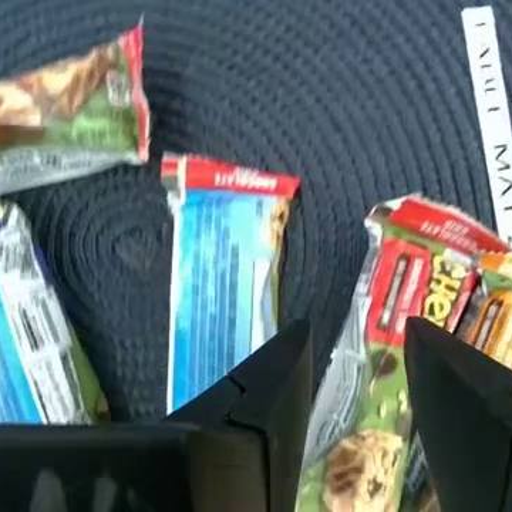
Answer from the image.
Query: If the bright blue foil-wrapped bar at pixel (x=228, y=198) slid into the thin white strip at pixel (x=478, y=20), which way would the thin white strip at pixel (x=478, y=20) get knocked from the camera's view, right or left? Return JSON.
Result: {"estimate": "right"}
Query: Would shifting the thin white strip at pixel (x=478, y=20) to the left, in the camera's view, reduce its clearance from the bright blue foil-wrapped bar at pixel (x=228, y=198)? Return JSON.
Result: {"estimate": "yes"}
